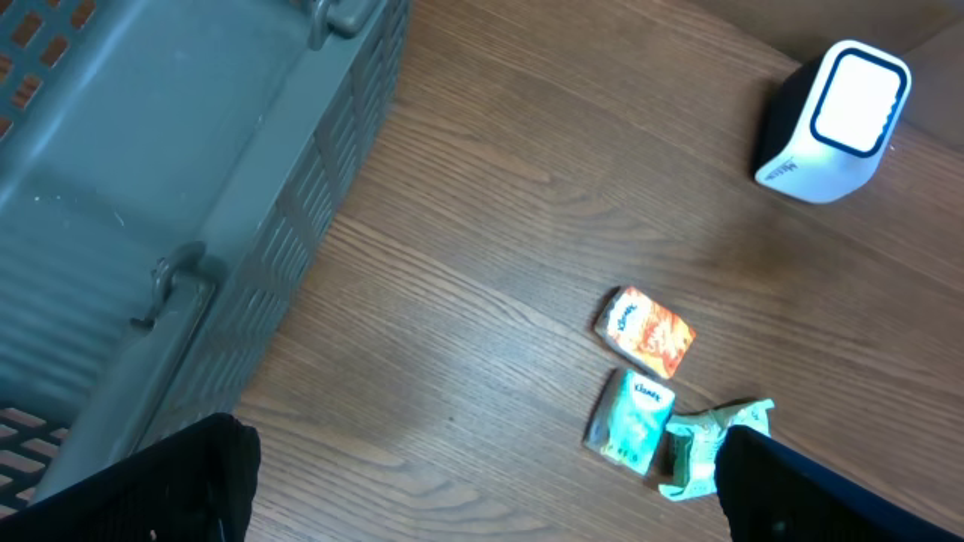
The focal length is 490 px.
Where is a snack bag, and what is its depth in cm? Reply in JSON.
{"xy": [648, 333], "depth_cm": 42.2}
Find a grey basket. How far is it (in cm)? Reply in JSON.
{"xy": [192, 110], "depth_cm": 39.3}
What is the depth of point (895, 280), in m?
0.505
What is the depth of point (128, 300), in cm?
36.8
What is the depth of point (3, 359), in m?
0.345
